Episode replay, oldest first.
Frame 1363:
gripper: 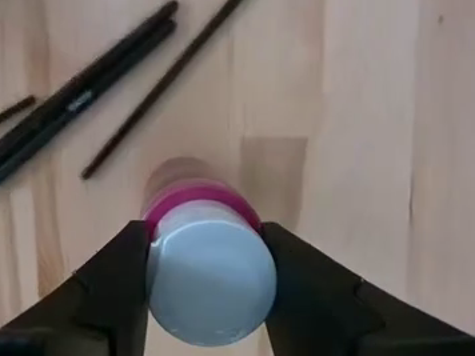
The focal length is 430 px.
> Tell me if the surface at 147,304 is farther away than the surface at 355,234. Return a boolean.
false
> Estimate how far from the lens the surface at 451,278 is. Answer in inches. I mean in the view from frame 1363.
9.2 inches
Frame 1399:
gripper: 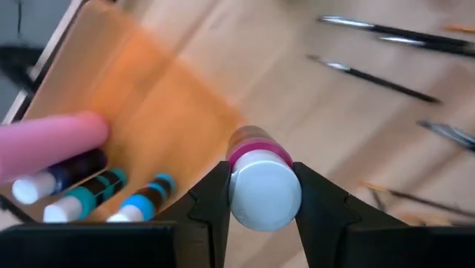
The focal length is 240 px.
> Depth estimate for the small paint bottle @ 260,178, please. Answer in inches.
3.3 inches
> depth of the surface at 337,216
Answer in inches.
2.5 inches
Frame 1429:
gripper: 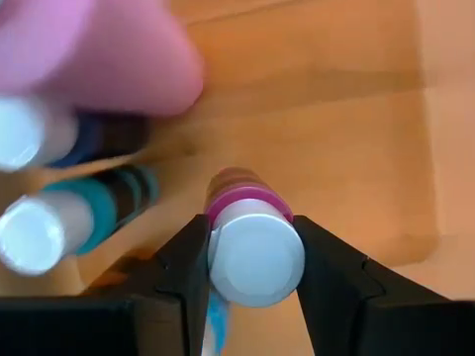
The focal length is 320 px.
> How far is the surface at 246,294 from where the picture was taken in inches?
3.4 inches
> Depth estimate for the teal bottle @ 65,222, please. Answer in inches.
4.4 inches
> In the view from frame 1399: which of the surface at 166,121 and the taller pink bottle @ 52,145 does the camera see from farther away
the surface at 166,121
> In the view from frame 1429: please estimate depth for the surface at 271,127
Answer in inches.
7.6 inches
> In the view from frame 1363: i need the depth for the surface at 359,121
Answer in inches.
8.4 inches
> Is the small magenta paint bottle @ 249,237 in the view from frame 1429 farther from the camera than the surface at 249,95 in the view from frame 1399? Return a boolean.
false
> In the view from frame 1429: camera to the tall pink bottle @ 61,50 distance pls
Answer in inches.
2.3 inches
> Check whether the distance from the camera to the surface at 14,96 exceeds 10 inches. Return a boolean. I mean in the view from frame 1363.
false
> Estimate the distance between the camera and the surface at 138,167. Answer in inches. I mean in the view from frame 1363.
7.5 inches
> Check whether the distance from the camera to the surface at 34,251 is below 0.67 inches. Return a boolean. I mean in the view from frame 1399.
false
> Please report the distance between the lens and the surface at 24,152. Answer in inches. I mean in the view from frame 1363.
6.9 inches
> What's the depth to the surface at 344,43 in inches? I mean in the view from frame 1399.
10.0 inches
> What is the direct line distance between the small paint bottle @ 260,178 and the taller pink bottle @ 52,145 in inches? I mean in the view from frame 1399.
9.5 inches
